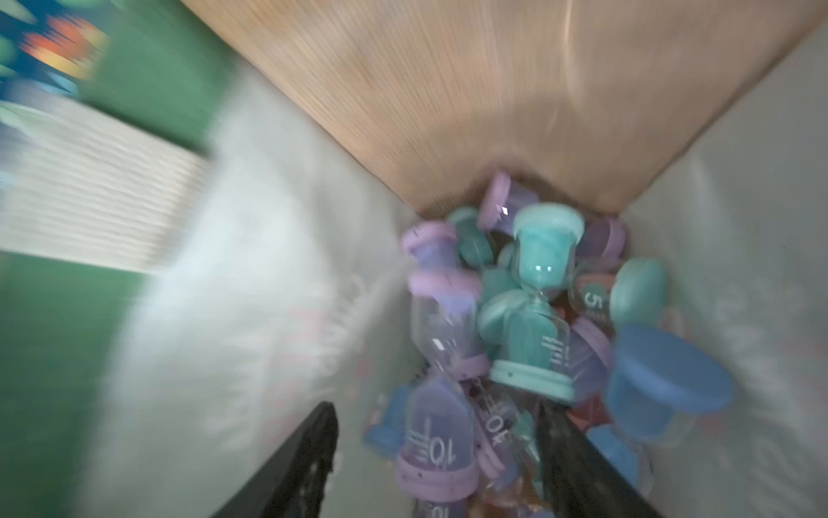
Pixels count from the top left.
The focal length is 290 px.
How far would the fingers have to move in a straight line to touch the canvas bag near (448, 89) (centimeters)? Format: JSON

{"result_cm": 11.5}

